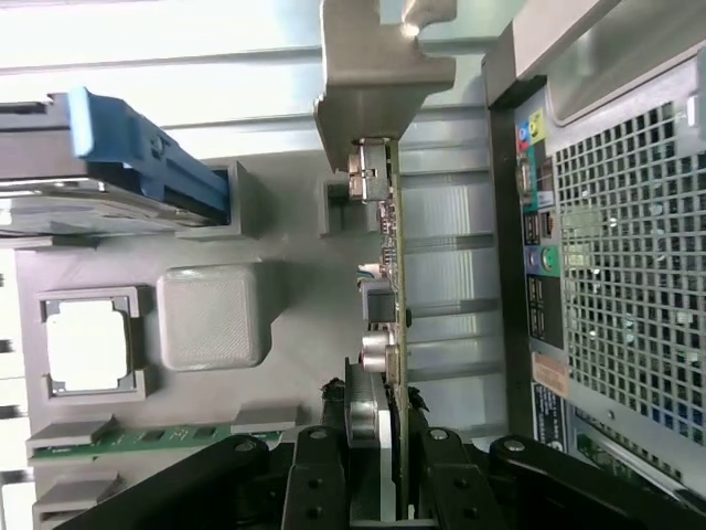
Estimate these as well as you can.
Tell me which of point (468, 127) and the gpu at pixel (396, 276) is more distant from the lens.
Point (468, 127).
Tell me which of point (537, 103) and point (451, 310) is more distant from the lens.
Point (451, 310).
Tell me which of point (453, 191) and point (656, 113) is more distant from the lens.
Point (453, 191).
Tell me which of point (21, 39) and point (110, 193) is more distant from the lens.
Point (21, 39).
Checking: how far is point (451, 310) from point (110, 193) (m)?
Around 0.203 metres.
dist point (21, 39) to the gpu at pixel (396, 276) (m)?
Around 0.291 metres.
